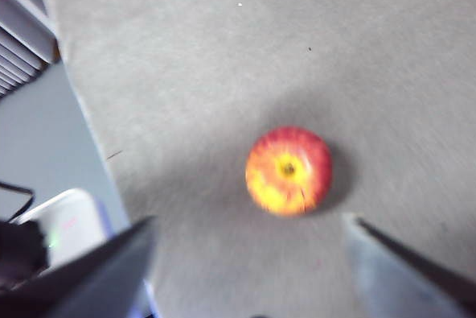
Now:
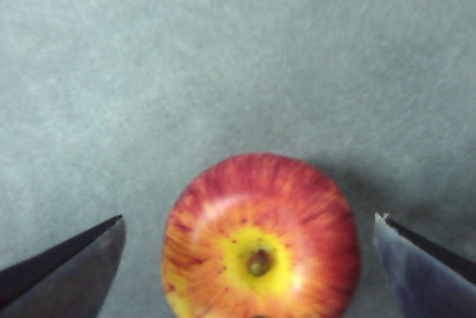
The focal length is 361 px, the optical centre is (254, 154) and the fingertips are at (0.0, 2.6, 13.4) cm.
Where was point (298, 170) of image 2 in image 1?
[308, 133]
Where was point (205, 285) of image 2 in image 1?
[267, 175]
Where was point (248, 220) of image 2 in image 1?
[286, 151]
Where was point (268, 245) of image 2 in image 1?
[293, 162]
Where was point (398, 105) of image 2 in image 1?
[362, 113]
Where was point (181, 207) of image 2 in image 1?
[257, 144]
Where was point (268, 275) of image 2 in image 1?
[292, 174]
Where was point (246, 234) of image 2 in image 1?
[285, 157]
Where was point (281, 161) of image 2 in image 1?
[300, 129]
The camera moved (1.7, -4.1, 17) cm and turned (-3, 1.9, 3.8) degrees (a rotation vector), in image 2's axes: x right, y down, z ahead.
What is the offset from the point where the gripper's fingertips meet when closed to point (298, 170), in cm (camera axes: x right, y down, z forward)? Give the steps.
Match in image 1: (308, 133)
Lens distortion: small
With the camera's turn undone = (308, 133) rotated by (3, -1.9, -3.8) degrees = (294, 111)
Parallax in y = 111 − 170 = -59 px
Pixels from centre = 111 − 154 = -43 px
Depth = (focal length × move down − pixels from centre × move ahead) ÷ parallax = (361 × (-4.1) − (-43) × 17) ÷ (-59) = (-1480.1 − (-731)) ÷ (-59) = -749.1 ÷ (-59) = 12.7 cm
Right of the camera = (x − centre x) × depth ÷ focal length = (298 − 254) × 12.7 ÷ 361 = 1.5 cm
Down from the camera = (y − centre y) × depth ÷ focal length = (170 − 154) × 12.7 ÷ 361 = 0.6 cm
From the fingertips = (right, down, depth) − fingertips = (1.5, 0.6, 12.7) − (0.0, 2.6, 13.4) = (1.5, -2.0, -0.7) cm
Would the fingertips close on that exact spot? no
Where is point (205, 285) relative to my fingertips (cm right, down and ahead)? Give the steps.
Match in image 1: (267, 175)
Lens distortion: small
With the camera's turn undone = (267, 175) rotated by (3, -1.9, -3.8) degrees = (256, 156)
Parallax in y = 156 − 285 = -129 px
Pixels from centre = 156 − 154 = 2 px
Depth = (focal length × move down − pixels from centre × move ahead) ÷ parallax = (361 × (-4.1) − 2 × 17) ÷ (-129) = (-1480.1 − 34) ÷ (-129) = -1514.1 ÷ (-129) = 11.7 cm
Right of the camera = (x − centre x) × depth ÷ focal length = (205 − 254) × 11.7 ÷ 361 = -1.6 cm
Down from the camera = (y − centre y) × depth ÷ focal length = (285 − 154) × 11.7 ÷ 361 = 4.2 cm
From the fingertips = (right, down, depth) − fingertips = (-1.6, 4.2, 11.7) − (0.0, 2.6, 13.4) = (-1.6, 1.6, -1.7) cm
Would the fingertips close on that exact spot? yes
